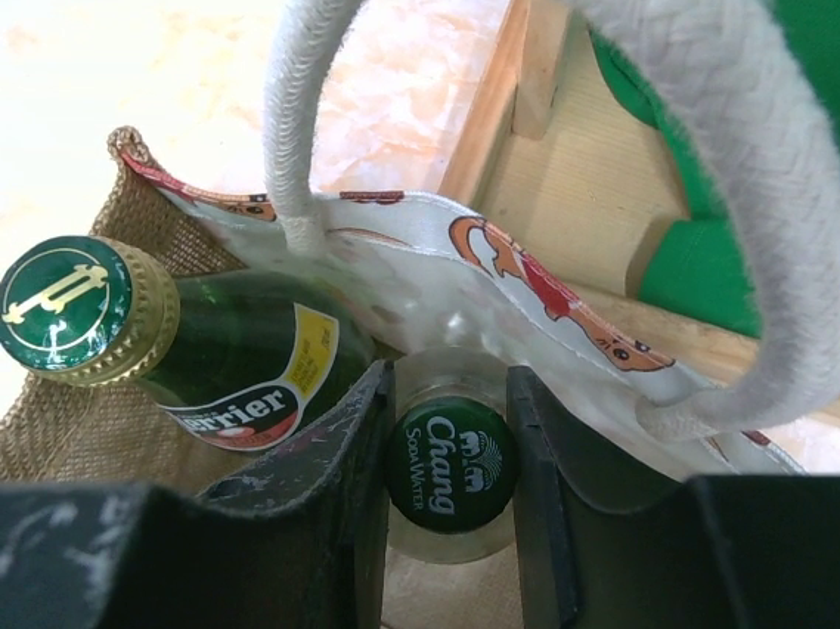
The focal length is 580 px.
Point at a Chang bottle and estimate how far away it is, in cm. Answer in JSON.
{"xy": [451, 464], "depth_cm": 11.2}
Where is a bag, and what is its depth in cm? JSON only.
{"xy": [74, 437], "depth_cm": 15.6}
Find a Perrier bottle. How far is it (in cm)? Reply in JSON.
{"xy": [222, 363], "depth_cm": 13.9}
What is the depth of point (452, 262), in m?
0.173
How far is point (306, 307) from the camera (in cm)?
17.6
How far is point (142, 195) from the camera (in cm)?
14.7
